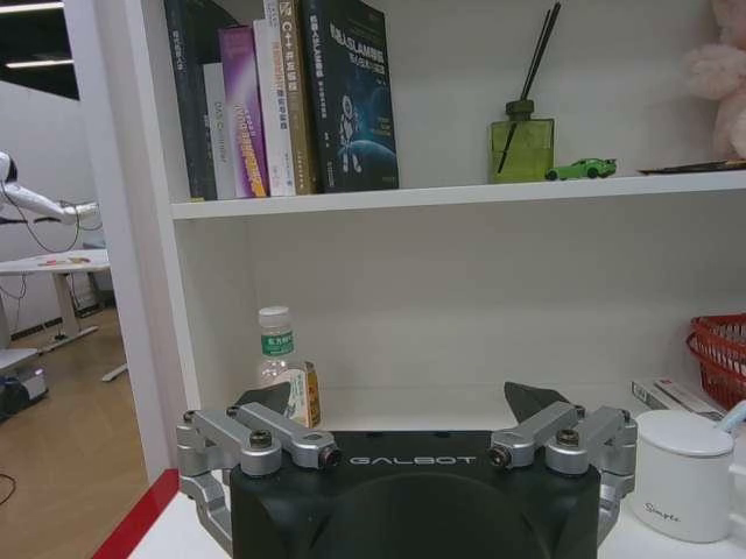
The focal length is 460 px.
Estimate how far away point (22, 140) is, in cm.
362.4
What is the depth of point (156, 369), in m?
0.804
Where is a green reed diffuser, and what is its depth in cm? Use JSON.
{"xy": [521, 140], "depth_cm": 64.0}
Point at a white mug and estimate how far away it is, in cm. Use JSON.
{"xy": [682, 495], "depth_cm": 41.1}
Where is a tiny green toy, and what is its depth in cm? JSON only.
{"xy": [586, 168], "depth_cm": 50.8}
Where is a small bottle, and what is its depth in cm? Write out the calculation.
Pixel: (278, 344)
Opposite edges: (262, 347), (292, 344)
Span in the image = sqrt((292 - 262)^2 + (347 - 344)^2) = 30 px
Physical span ≈ 3.6 cm
Distance from the camera = focal length * physical span / span in the image = 460 * 3.6 / 30 = 55.2 cm
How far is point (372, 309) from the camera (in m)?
0.746
